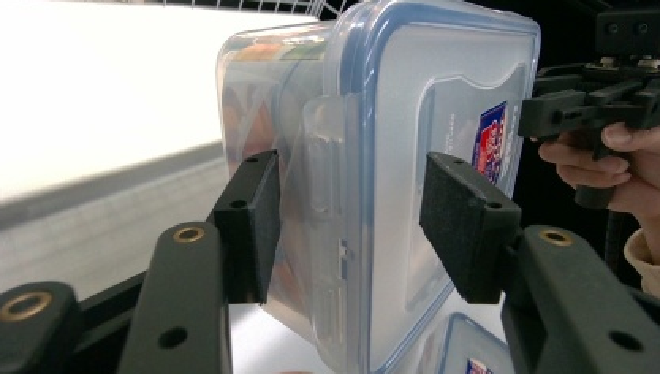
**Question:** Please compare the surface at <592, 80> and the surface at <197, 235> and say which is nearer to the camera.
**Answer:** surface at <197, 235>

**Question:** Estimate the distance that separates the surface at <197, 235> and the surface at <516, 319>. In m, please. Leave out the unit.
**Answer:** 0.071

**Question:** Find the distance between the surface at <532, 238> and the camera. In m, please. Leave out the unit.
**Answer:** 0.073

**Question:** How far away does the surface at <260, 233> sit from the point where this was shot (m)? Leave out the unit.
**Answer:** 0.083

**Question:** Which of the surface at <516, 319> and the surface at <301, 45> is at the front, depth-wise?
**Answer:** surface at <516, 319>

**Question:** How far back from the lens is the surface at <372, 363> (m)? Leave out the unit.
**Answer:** 0.140

